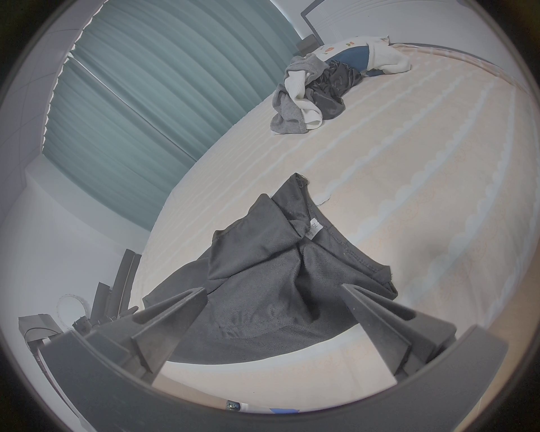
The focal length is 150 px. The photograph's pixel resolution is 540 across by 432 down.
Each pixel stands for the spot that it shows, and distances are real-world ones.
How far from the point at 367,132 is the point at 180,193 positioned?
1.055 metres

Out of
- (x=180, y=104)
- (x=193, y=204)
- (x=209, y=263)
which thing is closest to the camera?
(x=209, y=263)

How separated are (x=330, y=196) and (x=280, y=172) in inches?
5.02

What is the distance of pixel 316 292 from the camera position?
0.397ft

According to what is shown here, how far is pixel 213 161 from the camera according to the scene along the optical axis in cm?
73.0

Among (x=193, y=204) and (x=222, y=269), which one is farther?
(x=193, y=204)

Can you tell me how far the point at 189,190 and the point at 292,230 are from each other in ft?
2.451

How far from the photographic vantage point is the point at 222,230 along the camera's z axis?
0.304 meters

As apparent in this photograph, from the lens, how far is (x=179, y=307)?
0.060 m

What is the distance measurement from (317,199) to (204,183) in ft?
1.772

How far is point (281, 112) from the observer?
34.9 centimetres

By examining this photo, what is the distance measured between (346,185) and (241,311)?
205 mm

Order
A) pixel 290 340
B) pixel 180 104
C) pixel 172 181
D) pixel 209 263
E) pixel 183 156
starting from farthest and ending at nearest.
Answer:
pixel 172 181 > pixel 183 156 > pixel 180 104 > pixel 209 263 > pixel 290 340

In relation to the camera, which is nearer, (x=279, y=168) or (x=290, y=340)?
(x=290, y=340)

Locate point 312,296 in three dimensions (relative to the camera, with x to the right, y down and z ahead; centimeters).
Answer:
(3.9, 7.3, 12.1)

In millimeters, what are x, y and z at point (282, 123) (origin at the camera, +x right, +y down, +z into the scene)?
(33, -247, 350)

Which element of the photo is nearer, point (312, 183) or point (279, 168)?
point (312, 183)

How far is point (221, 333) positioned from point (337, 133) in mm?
372

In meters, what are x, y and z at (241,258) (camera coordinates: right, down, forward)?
(-0.039, 0.057, 0.193)

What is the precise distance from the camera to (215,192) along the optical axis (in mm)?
440

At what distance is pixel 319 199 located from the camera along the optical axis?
0.191 metres

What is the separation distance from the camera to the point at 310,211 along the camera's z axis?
18.7 centimetres

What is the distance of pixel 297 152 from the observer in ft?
0.919
